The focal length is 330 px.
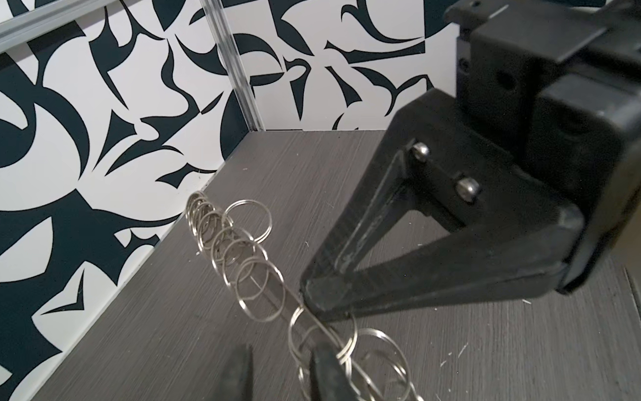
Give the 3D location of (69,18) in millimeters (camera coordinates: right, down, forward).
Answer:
(-392, -266, 450)

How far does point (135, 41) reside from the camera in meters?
0.591

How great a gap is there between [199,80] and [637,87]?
811 mm

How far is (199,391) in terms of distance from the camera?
0.423m

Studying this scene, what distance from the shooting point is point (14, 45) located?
0.390m

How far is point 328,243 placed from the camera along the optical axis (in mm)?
122

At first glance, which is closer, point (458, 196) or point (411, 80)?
point (458, 196)

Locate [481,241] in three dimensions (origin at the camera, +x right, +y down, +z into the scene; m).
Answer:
(0.045, 0.010, 0.101)

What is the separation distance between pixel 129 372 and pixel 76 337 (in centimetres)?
17.1

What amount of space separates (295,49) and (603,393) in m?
0.729

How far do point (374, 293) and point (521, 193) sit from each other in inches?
1.95

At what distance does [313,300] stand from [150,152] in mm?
657

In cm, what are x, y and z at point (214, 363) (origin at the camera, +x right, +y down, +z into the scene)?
(-14.5, 20.4, 44.5)

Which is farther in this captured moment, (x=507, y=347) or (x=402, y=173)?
(x=507, y=347)

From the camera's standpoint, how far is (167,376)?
0.442m

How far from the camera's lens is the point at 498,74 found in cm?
10.2

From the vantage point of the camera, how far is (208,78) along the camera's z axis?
2.567ft

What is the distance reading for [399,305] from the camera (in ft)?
0.362

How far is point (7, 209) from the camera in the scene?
43.3 centimetres

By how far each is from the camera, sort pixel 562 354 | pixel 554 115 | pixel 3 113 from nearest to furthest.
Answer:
pixel 554 115
pixel 562 354
pixel 3 113

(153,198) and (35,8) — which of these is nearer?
(35,8)

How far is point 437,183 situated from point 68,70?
24.34 inches

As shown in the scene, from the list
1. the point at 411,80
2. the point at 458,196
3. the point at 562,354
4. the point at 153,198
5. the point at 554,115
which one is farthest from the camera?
the point at 411,80
